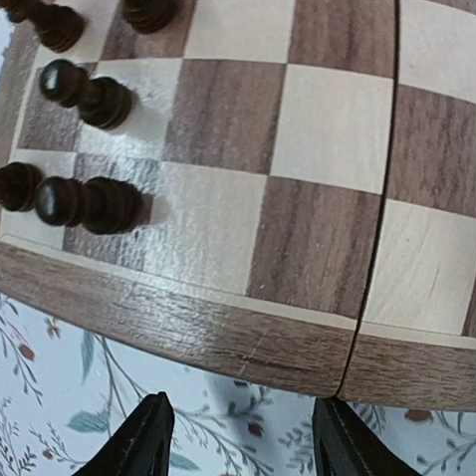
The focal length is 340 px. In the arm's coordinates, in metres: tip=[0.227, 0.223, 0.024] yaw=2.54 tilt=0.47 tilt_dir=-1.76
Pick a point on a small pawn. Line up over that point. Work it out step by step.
Small pawn: pixel (102, 102)
Where the gripper would land: (250, 383)
Offset right in the picture ≈ -0.031 m
Offset up in the picture ≈ 0.087 m
Picture right, in the arm's axes = (cos(yaw), sin(yaw)) = (cos(2.54), sin(2.54)) = (-0.824, 0.566)
Picture up, in the arm's axes = (-sin(yaw), cos(yaw)) = (-0.566, -0.824)
Move = offset right × picture right + offset up × picture up = -0.031 × (-0.824, 0.566) + 0.087 × (-0.566, -0.824) = (-0.024, -0.089) m
New position = tip + move = (0.227, 0.223) + (-0.024, -0.089) = (0.203, 0.134) m
Distance to move = √((-0.024)² + (-0.089)²) = 0.092 m
Lined up before the move (within 0.02 m)? 0.092 ≥ 0.02, so no
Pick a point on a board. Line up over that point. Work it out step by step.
Board: pixel (319, 154)
Where the gripper would land: (250, 383)
Offset right in the picture ≈ 0.022 m
Offset up in the picture ≈ 0.070 m
Picture right, in the arm's axes = (cos(yaw), sin(yaw)) = (cos(2.54), sin(2.54)) = (-0.824, 0.566)
Picture up, in the arm's axes = (-sin(yaw), cos(yaw)) = (-0.566, -0.824)
Move = offset right × picture right + offset up × picture up = 0.022 × (-0.824, 0.566) + 0.070 × (-0.566, -0.824) = (-0.058, -0.045) m
New position = tip + move = (0.227, 0.223) + (-0.058, -0.045) = (0.169, 0.178) m
Distance to move = √((-0.058)² + (-0.045)²) = 0.073 m
Lined up before the move (within 0.02 m)? 0.073 ≥ 0.02, so no
